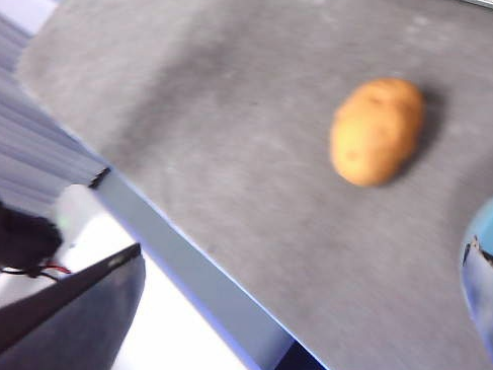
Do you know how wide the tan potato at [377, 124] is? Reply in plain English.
Best guess: 6.9 cm.
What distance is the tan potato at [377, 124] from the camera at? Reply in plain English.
Roughly 35.3 cm from the viewpoint.
